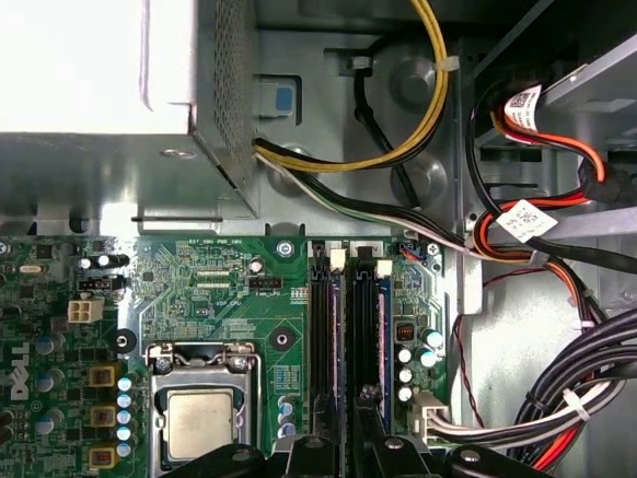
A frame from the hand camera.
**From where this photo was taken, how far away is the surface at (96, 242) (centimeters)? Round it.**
20 centimeters

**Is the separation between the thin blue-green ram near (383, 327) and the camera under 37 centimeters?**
yes

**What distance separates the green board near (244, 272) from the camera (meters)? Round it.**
0.21 meters

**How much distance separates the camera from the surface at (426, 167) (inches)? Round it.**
9 inches

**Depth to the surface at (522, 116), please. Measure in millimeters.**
162 millimeters

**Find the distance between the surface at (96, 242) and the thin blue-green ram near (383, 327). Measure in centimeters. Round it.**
14 centimeters

